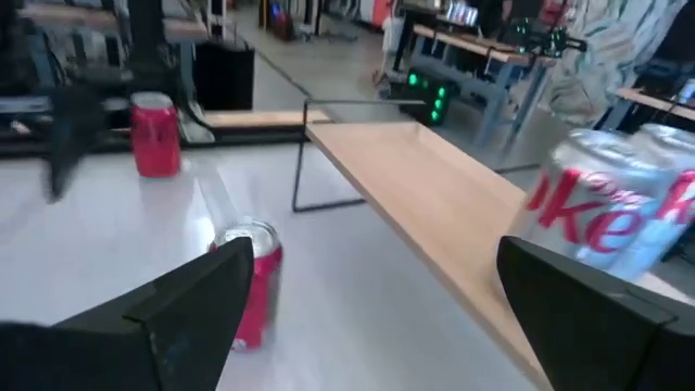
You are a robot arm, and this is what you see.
Input: Which direction should the gripper move sideways to line up with the red strawberry soda can @ (256, 324)?
Output: left
Input: Direction check: does moving the silver Diet Coke can @ (590, 204) to the red strawberry soda can @ (256, 324) mean going left or right in the image?
Output: left
Input: What's the vertical direction in the image for the gripper to retreat from the red strawberry soda can @ (256, 324)?
Output: up
Input: Down or up in the picture: which way must the silver Diet Coke can @ (590, 204) go to end up at the red strawberry soda can @ (256, 324)?
Output: down
Input: Assess: does a 7.7 centimetres forward motion of the gripper leave the fingertips short of the silver Diet Coke can @ (590, 204)? Yes or no?
Output: yes
Input: Using the silver Diet Coke can @ (590, 204) as the baseline, is the red strawberry soda can @ (256, 324) farther from the camera or closer to it?
Output: farther
